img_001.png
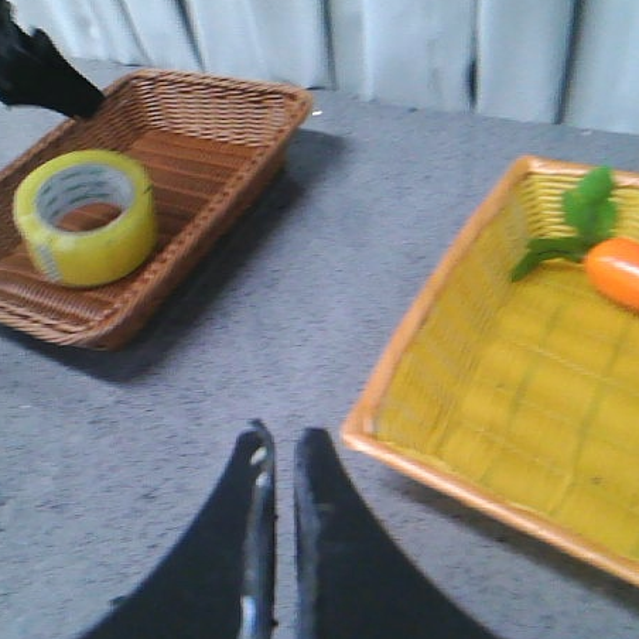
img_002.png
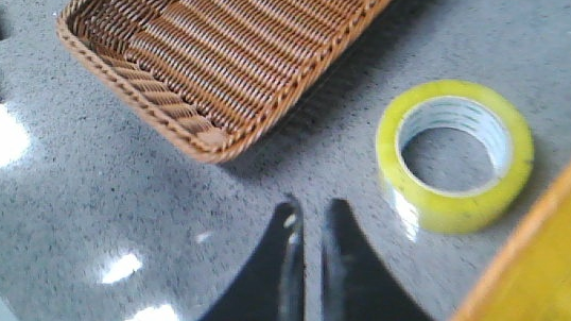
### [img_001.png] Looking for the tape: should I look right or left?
Left.

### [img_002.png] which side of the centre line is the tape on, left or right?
Right.

